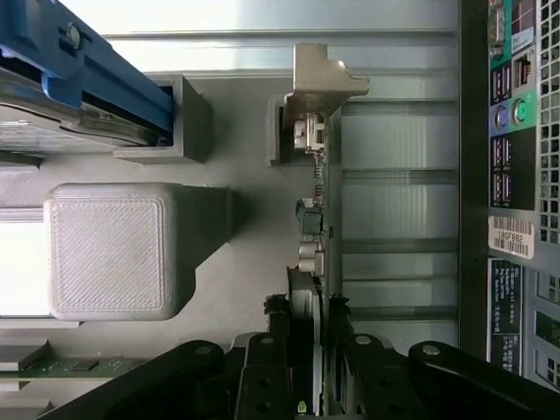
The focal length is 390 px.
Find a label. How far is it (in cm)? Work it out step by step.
Position in the image: (512, 236)
Endpoints: (509, 253), (514, 217)
Apparent size = √((514 − 509)² + (253 − 217)²) = 36 px
True size ≈ 1.8 cm
Depth = focal length × true size ÷ apparent size = 390 × 1.8 ÷ 36 = 19.5 cm
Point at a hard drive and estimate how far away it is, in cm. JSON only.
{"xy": [30, 121], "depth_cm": 11.1}
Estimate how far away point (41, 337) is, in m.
0.22
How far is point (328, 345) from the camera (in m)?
0.13
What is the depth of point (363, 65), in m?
0.22
